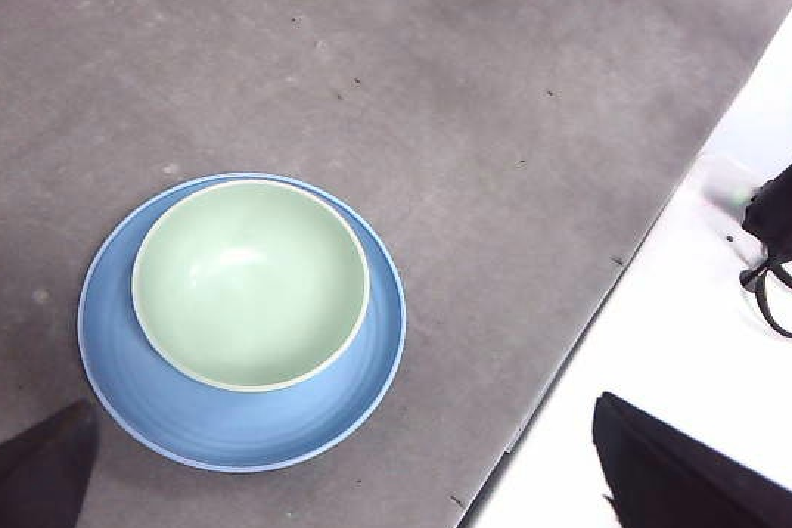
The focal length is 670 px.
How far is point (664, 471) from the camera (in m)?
0.10
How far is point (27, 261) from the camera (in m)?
0.44
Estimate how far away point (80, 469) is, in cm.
11.5
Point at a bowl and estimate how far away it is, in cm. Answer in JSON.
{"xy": [251, 283], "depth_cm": 44.5}
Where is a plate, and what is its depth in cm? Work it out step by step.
Position in the image: (236, 419)
Edge pixels: (77, 322), (404, 322)
Apparent size = 404 - 77 = 327 px
Actual size ≈ 20.2 cm
Depth = focal length * actual size / apparent size = 670 * 20.2 / 327 = 41.4 cm
